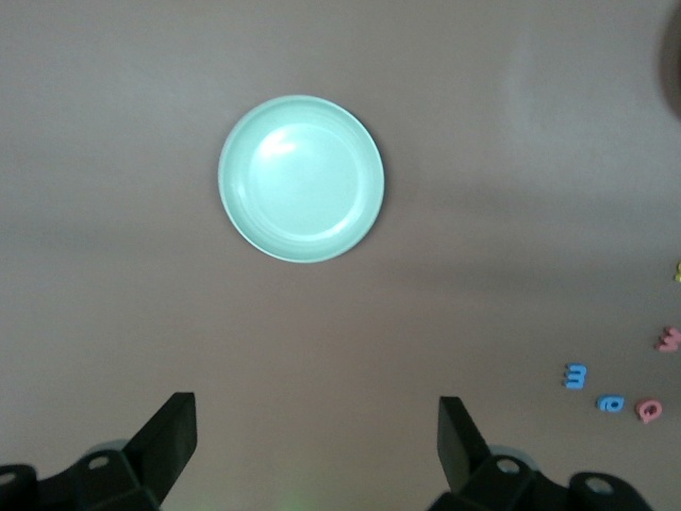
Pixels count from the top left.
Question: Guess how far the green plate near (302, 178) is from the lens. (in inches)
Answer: 21 inches.

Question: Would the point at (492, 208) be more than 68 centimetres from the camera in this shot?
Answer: No.

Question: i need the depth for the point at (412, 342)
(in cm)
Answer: 58 centimetres.

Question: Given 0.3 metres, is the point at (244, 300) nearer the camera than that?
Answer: No.

